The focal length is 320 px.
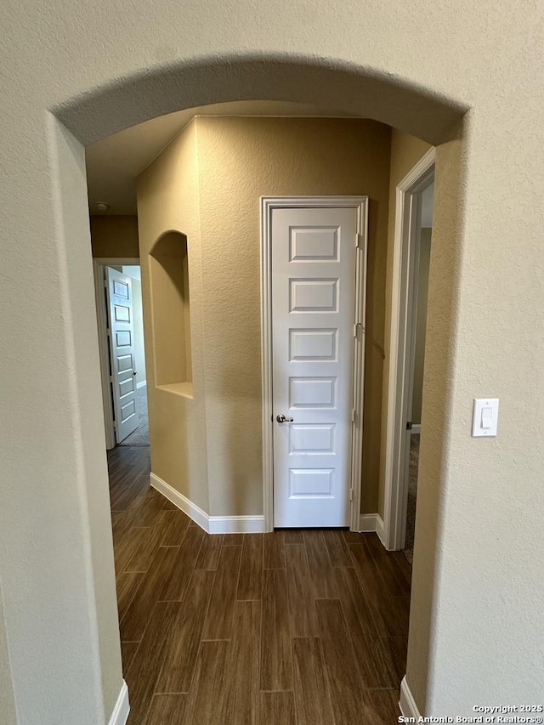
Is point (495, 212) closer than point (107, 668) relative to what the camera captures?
Yes

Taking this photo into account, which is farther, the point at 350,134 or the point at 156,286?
the point at 156,286

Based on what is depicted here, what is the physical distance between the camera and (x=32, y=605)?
102 centimetres

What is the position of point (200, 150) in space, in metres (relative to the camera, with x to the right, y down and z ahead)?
(-0.45, -1.33, 1.98)

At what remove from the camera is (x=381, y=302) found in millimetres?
2107

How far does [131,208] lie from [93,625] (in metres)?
3.53

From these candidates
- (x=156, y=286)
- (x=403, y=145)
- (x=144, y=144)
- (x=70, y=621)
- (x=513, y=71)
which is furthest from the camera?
(x=156, y=286)

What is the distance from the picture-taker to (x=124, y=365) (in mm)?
4301

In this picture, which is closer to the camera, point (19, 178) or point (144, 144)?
point (19, 178)

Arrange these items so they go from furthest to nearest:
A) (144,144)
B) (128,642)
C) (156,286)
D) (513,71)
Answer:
1. (156,286)
2. (144,144)
3. (128,642)
4. (513,71)

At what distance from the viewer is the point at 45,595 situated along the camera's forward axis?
1017 mm

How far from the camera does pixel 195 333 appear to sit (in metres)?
2.18

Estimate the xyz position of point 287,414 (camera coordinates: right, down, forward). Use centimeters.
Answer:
(11, 36, 217)

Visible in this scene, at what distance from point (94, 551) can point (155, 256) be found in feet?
7.44

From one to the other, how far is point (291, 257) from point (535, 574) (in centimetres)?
186

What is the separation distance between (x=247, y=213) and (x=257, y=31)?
1203mm

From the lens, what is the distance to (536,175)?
2.96 ft

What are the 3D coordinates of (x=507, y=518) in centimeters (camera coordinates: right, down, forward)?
(76, 50, 102)

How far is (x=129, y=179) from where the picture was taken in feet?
9.02

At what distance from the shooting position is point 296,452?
2.21 meters

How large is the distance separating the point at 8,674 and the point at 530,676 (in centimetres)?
174

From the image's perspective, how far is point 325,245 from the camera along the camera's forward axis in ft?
6.68

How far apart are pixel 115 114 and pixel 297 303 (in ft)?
4.42
